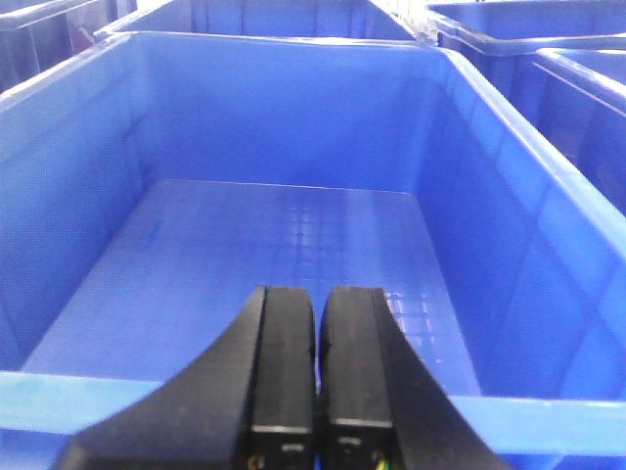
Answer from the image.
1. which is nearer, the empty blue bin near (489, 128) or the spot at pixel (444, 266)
The empty blue bin near (489, 128)
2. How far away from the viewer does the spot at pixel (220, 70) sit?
48.4 centimeters
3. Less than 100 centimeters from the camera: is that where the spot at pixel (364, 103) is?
Yes
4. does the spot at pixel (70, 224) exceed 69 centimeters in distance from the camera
No
